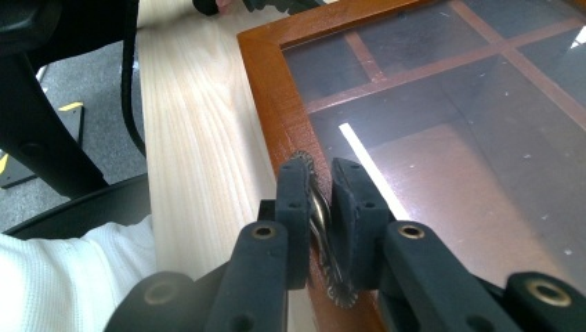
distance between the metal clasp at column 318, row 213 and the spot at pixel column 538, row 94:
0.172 meters
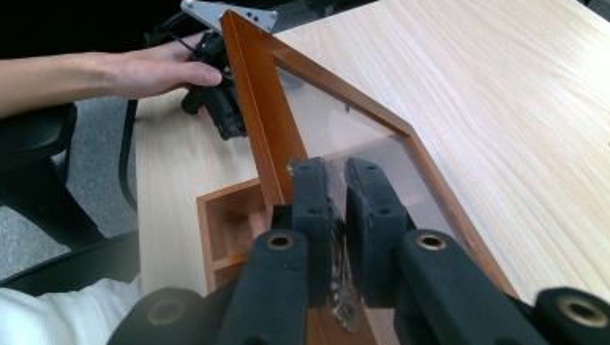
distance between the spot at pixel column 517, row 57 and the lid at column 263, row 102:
0.381 meters
